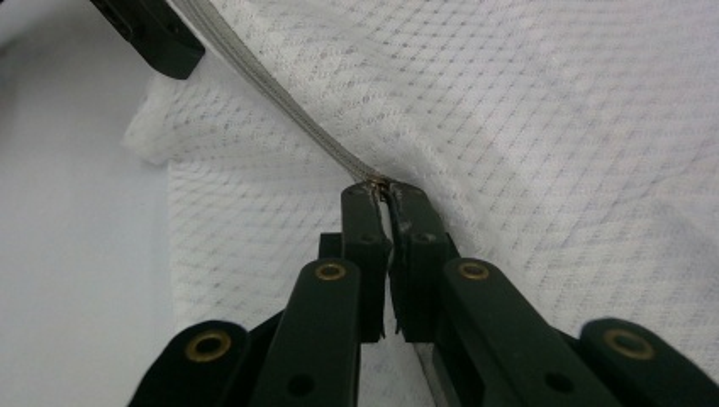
(1) Depth check: is the surface at (58, 150) in front of the surface at (394, 58) from the camera's point of view? (Y/N)
Solution: N
(2) Depth check: is the surface at (499, 290) in front of the surface at (124, 70) from the camera's point of view? (Y/N)
Solution: Y
(3) Depth check: is the surface at (239, 78) in front of the surface at (295, 389) from the camera's point of view? (Y/N)
Solution: N
(4) What's the range from the camera to the surface at (453, 256)?
Solution: I'd say 84 mm.
